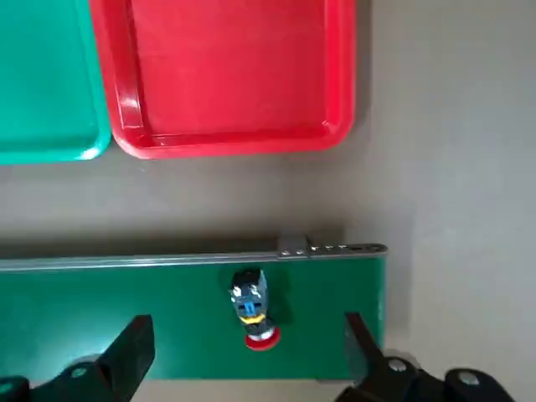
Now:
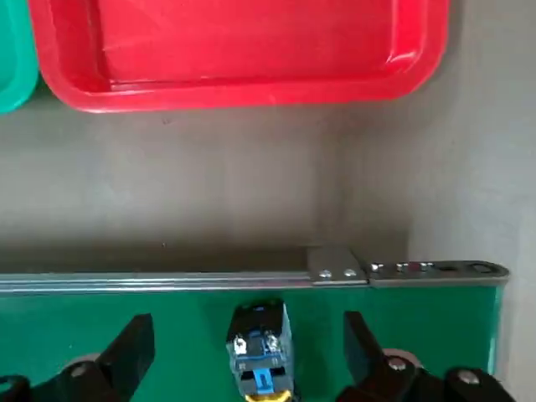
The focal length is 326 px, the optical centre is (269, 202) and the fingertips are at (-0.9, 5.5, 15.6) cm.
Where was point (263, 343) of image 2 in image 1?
[249, 290]
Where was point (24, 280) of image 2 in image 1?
[106, 261]
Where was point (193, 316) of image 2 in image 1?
[211, 278]
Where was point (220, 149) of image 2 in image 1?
[224, 178]
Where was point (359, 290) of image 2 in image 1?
[304, 261]
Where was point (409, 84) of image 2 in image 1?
[333, 142]
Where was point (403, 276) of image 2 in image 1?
[328, 253]
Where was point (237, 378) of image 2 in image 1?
[236, 310]
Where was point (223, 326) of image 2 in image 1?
[227, 282]
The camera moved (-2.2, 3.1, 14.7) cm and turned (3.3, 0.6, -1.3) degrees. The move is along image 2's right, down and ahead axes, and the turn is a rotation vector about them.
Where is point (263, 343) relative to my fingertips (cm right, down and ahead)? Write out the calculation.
In image 1: (249, 290)
Lens distortion: small
Corrected for the turn = (249, 290) rotated by (-3.3, -0.6, 1.3) degrees = (243, 310)
Parallax in y = 310 - 343 = -33 px
Pixels from centre = 310 - 202 = 108 px
Depth = (focal length × move down - pixels from centre × move ahead) / parallax = (326 × 3.1 - 108 × 14.7) / (-33) = (1010.6 - 1587.6) / (-33) = -577 / (-33) = 17.5 cm
Right of the camera = (x - centre x) × depth / focal length = (263 - 269) × 17.5 / 326 = -0.3 cm
Down from the camera = (y - centre y) × depth / focal length = (343 - 202) × 17.5 / 326 = 7.6 cm
Offset = (right, down, depth) - fingertips = (-0.3, 7.6, 17.5) - (-0.9, 5.5, 15.6) = (0.6, 2.1, 1.9) cm
If I closed now, would that point be between the fingertips? no
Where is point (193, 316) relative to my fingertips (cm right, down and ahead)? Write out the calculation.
In image 1: (211, 278)
Lens distortion: small
Corrected for the turn = (211, 278) rotated by (-3.3, -0.6, 1.3) degrees = (205, 297)
Parallax in y = 297 - 316 = -19 px
Pixels from centre = 297 - 202 = 95 px
Depth = (focal length × move down - pixels from centre × move ahead) / parallax = (326 × 3.1 - 95 × 14.7) / (-19) = (1010.6 - 1396.5) / (-19) = -385.9 / (-19) = 20.3 cm
Right of the camera = (x - centre x) × depth / focal length = (193 - 269) × 20.3 / 326 = -4.7 cm
Down from the camera = (y - centre y) × depth / focal length = (316 - 202) × 20.3 / 326 = 7.1 cm
Offset = (right, down, depth) - fingertips = (-4.7, 7.1, 20.3) - (-0.9, 5.5, 15.6) = (-3.8, 1.6, 4.7) cm
If I closed now, would that point be between the fingertips? no
